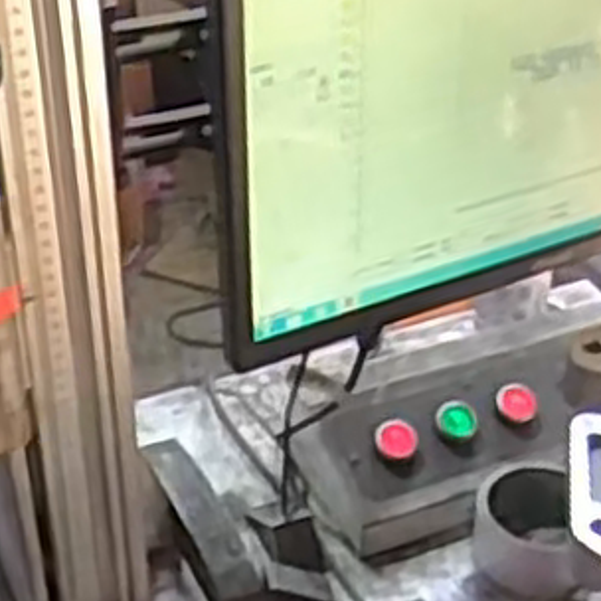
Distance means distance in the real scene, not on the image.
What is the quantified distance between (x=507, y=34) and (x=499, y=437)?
332 mm

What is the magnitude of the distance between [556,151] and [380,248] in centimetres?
12.8

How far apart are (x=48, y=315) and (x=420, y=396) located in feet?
1.142

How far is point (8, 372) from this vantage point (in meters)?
0.437

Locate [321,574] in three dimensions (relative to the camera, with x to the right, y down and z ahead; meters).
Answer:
(0.014, 0.186, 0.885)

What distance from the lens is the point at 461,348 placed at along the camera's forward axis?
3.333ft

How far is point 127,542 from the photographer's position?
31.14 inches

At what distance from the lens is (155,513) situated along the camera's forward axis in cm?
88.6

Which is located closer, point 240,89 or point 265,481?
point 240,89

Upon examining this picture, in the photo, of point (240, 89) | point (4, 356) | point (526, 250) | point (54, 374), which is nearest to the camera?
point (4, 356)

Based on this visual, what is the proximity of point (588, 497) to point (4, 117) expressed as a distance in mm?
318

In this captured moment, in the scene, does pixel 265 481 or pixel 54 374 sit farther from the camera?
pixel 265 481

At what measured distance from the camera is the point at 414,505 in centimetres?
90.6

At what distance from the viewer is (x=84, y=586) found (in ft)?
2.603

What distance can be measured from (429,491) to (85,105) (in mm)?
412

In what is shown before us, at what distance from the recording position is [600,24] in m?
0.734

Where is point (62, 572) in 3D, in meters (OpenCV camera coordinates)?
(-0.142, 0.162, 0.782)

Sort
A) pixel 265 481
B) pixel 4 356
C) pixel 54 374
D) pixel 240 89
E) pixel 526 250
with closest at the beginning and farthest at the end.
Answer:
1. pixel 4 356
2. pixel 240 89
3. pixel 54 374
4. pixel 526 250
5. pixel 265 481

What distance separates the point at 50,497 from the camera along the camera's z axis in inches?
29.42

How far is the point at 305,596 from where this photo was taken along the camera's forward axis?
2.816 ft

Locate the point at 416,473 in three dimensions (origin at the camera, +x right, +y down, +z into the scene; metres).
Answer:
(0.081, 0.122, 0.915)

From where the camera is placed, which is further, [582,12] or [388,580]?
[388,580]

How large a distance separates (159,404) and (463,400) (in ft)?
0.837
